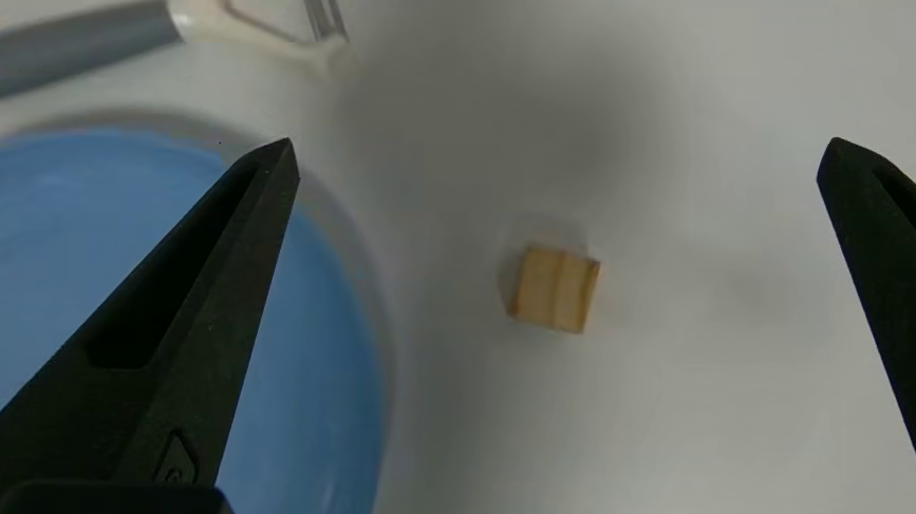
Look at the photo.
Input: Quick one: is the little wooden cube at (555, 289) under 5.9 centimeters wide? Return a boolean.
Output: true
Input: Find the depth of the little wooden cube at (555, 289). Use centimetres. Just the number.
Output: 22.8
